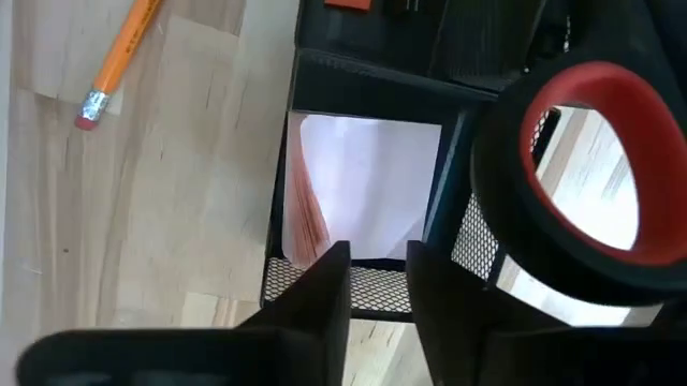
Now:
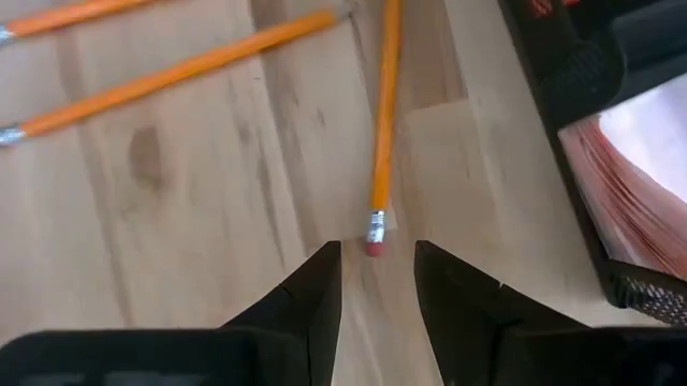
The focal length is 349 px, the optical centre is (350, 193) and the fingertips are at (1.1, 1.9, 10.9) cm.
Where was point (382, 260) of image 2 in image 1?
[93, 136]
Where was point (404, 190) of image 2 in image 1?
[141, 87]
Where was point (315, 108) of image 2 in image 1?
out of view
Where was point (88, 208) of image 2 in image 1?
out of view
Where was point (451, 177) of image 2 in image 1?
[190, 98]
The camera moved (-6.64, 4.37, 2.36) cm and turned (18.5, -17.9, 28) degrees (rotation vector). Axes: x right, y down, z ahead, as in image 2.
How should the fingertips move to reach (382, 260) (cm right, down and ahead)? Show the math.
In image 1: (93, 136)
Lens distortion: small
With the camera's turn undone = (93, 136) rotated by (-18.5, 17.9, -28) degrees = (251, 336)
Parallax in x = 251 - 382 = -131 px
Pixels from centre = 251 - 350 = -99 px
Depth = (focal length × move right - pixels from centre × move ahead) / parallax = (349 × (-6.64) - (-99) × 2.36) / (-131) = (-2317.36 - (-233.64)) / (-131) = -2083.72 / (-131) = 15.9 cm
Right of the camera = (x - centre x) × depth / focal length = (382 - 350) × 15.9 / 349 = 1.5 cm
Down from the camera = (y - centre y) × depth / focal length = (260 - 193) × 15.9 / 349 = 3.1 cm
Offset = (right, down, depth) - fingertips = (1.5, 3.1, 15.9) - (1.1, 1.9, 10.9) = (0.4, 1.2, 5.0) cm
Between the fingers? no
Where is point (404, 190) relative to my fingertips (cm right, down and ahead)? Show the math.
In image 1: (141, 87)
Lens distortion: small
With the camera's turn undone = (141, 87) rotated by (-18.5, 17.9, -28) degrees = (271, 276)
Parallax in x = 271 - 404 = -133 px
Pixels from centre = 271 - 350 = -79 px
Depth = (focal length × move right - pixels from centre × move ahead) / parallax = (349 × (-6.64) - (-79) × 2.36) / (-133) = (-2317.36 - (-186.44)) / (-133) = -2130.92 / (-133) = 16.0 cm
Right of the camera = (x - centre x) × depth / focal length = (404 - 350) × 16.0 / 349 = 2.5 cm
Down from the camera = (y - centre y) × depth / focal length = (190 - 193) × 16.0 / 349 = -0.1 cm
Offset = (right, down, depth) - fingertips = (2.5, -0.1, 16.0) - (1.1, 1.9, 10.9) = (1.4, -2.0, 5.1) cm
Between the fingers? no
